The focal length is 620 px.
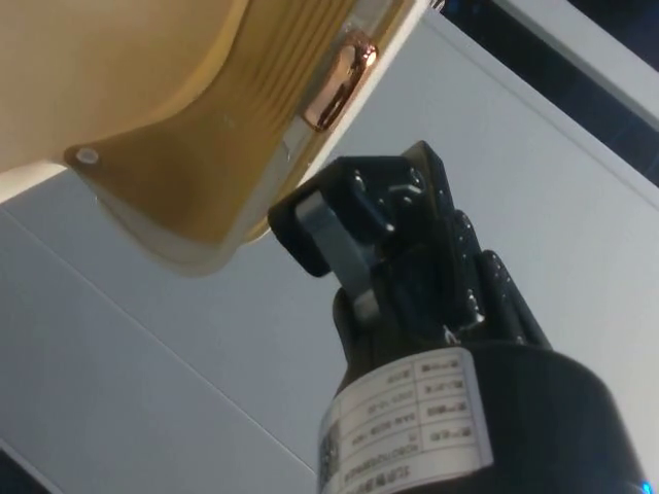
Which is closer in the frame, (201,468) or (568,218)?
(568,218)

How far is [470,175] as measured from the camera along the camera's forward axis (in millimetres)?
1127

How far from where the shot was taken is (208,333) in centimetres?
146.2

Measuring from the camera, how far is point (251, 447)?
1.492 m

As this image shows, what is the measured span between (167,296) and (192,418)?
29.8 cm

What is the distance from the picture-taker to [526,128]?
1096 millimetres

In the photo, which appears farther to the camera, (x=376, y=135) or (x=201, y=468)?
(x=201, y=468)

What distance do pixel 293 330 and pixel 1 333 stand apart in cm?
69.7

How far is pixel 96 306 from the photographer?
57.92 inches

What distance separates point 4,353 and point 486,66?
1.257 metres

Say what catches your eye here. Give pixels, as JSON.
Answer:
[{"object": "copper handle", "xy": [339, 80]}]

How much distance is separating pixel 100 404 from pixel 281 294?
518 millimetres

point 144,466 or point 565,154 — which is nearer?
point 565,154

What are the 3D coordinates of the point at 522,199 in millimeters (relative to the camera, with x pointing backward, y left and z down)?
(-1133, -344, -106)

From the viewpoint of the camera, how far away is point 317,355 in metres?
1.454

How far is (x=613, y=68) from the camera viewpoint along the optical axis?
118.8 centimetres

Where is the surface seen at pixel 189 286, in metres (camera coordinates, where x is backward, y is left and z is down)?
(-1.448, 0.327, 0.066)

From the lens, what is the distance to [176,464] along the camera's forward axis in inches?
59.61
